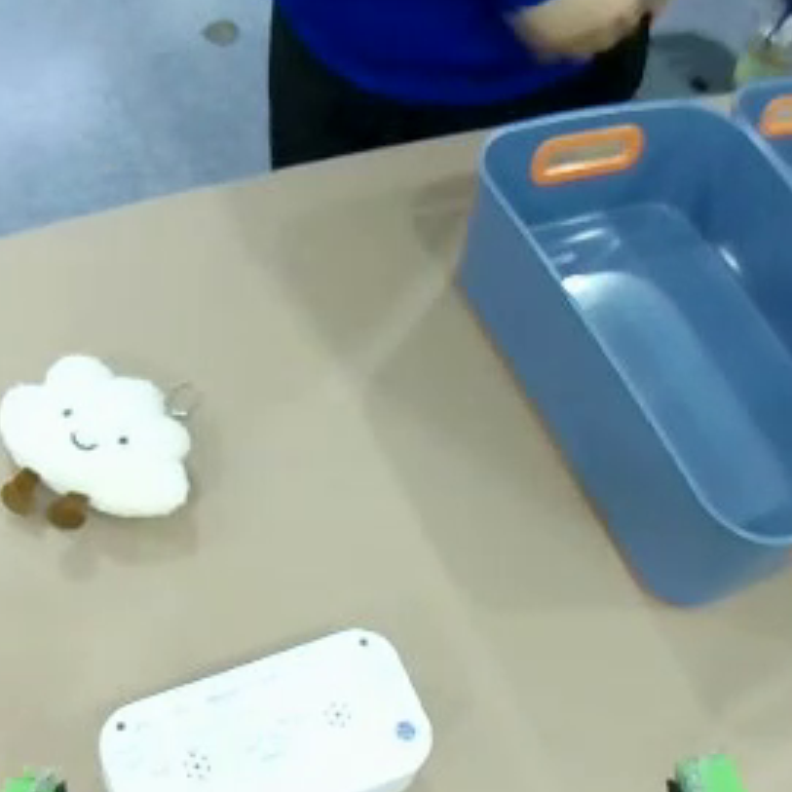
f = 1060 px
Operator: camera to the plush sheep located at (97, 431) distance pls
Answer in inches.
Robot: About 19.6 in.
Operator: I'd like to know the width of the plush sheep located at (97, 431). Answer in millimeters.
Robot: About 90 mm.
